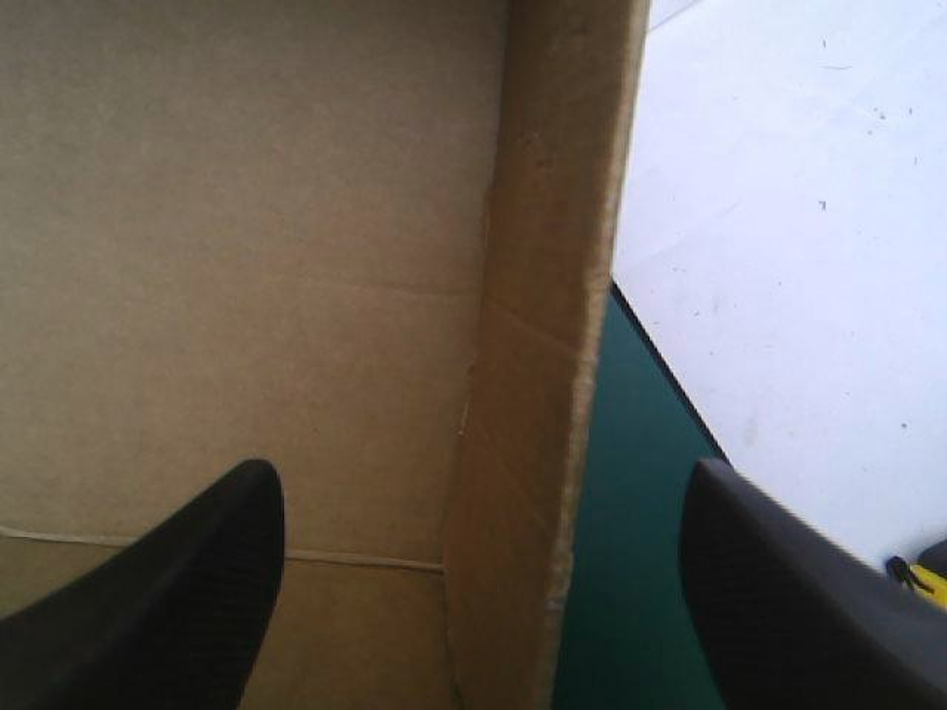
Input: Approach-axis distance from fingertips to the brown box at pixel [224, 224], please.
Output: Counting only the direction the gripper points, the brown box at pixel [224, 224] is ahead of the jaw tips by 9.2 cm.
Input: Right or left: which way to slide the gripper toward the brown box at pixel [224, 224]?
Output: Horizontally, the brown box at pixel [224, 224] is offset from the gripper to the left.
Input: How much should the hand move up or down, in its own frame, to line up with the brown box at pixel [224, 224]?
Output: The vertical component of the brown box at pixel [224, 224]'s offset from the gripper axis, in the wrist image, is 2.7 cm up.
